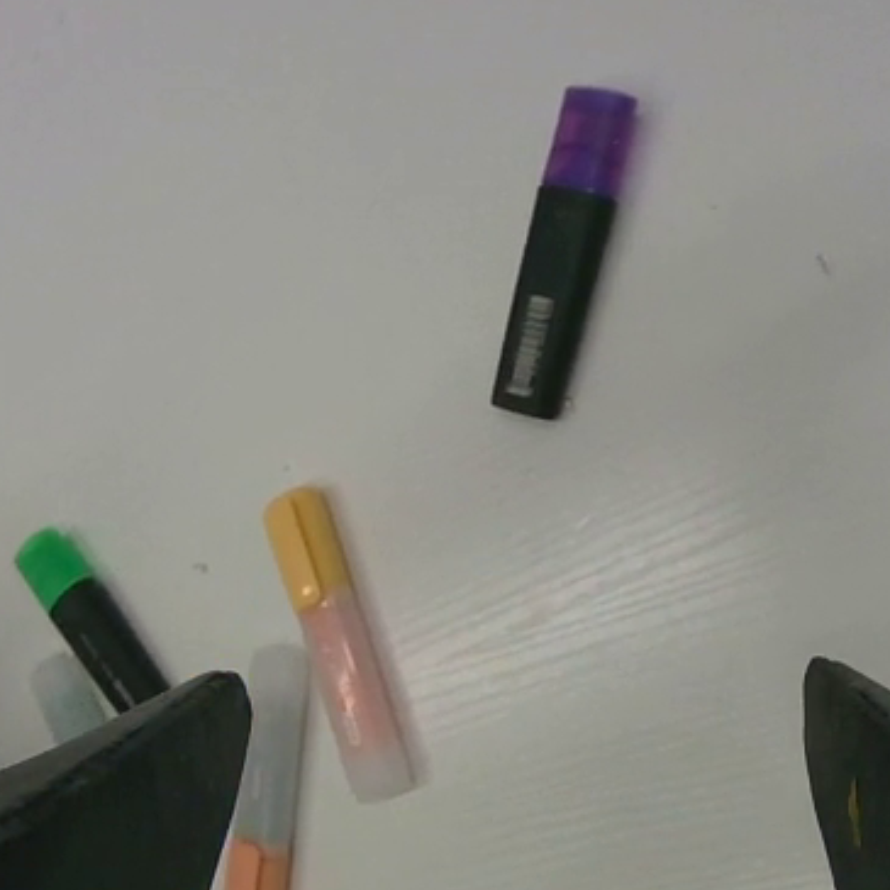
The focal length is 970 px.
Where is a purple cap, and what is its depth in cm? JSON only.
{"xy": [591, 142], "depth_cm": 30.0}
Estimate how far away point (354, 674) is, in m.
0.343
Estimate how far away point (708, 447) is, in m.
0.301
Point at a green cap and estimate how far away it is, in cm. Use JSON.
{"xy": [49, 562], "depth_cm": 40.6}
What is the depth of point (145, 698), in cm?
38.8
